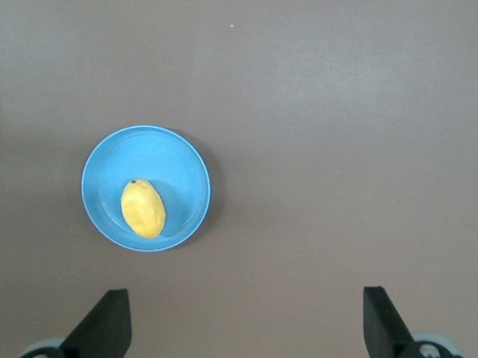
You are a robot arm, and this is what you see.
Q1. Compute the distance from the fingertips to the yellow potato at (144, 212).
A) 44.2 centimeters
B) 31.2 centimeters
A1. A

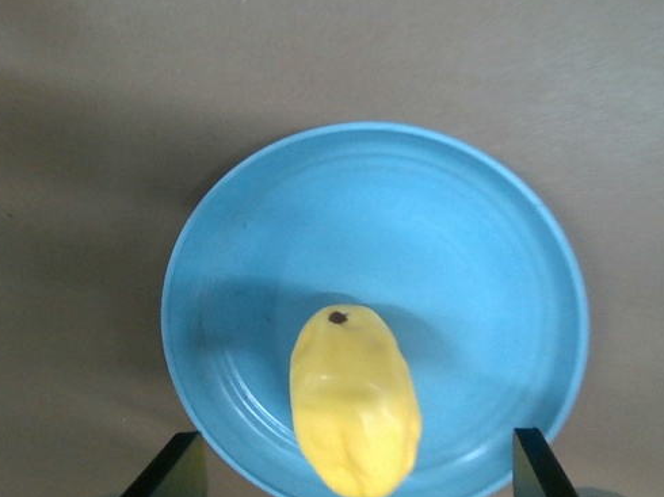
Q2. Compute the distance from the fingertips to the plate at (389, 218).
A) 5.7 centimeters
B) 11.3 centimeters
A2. B

